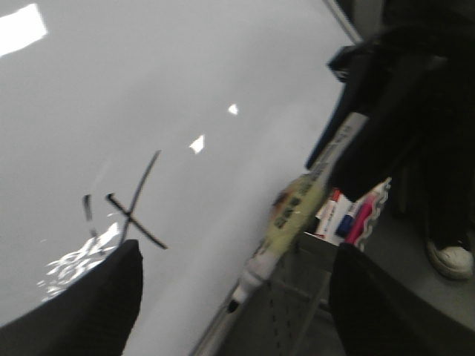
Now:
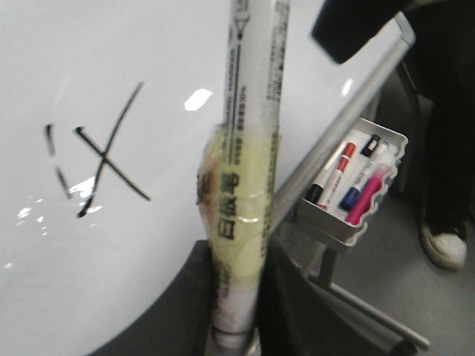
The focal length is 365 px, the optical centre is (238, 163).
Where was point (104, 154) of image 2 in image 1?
[129, 214]
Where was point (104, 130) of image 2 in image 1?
[129, 193]
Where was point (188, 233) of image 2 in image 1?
[202, 272]
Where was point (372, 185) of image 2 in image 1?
[364, 211]
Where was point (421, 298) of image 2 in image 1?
hidden
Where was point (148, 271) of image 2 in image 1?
[172, 307]
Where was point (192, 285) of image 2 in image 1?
on the gripper
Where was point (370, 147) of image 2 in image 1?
hidden
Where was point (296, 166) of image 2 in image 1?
hidden
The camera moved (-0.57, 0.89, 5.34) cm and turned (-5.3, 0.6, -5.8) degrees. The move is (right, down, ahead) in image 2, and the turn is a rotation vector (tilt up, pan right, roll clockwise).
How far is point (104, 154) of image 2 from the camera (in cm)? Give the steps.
In image 1: (129, 214)
Lens distortion: small
Corrected for the turn = (129, 214) rotated by (5.3, -0.6, 5.8) degrees = (123, 169)
Parallax in x = 123 − 104 = 19 px
Pixels from centre = 123 − 238 = -115 px
Depth = (focal length × move right − pixels from centre × move ahead) ÷ parallax = (365 × (-0.57) − (-115) × 5.34) ÷ 19 = (-208.05 − (-614.1)) ÷ 19 = 406.05 ÷ 19 = 21.4 cm
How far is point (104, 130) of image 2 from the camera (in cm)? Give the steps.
In image 1: (129, 193)
Lens distortion: small
Corrected for the turn = (129, 193) rotated by (5.3, -0.6, 5.8) degrees = (124, 148)
Parallax in x = 124 − 104 = 20 px
Pixels from centre = 124 − 238 = -114 px
Depth = (focal length × move right − pixels from centre × move ahead) ÷ parallax = (365 × (-0.57) − (-114) × 5.34) ÷ 20 = (-208.05 − (-608.76)) ÷ 20 = 400.71 ÷ 20 = 20.0 cm
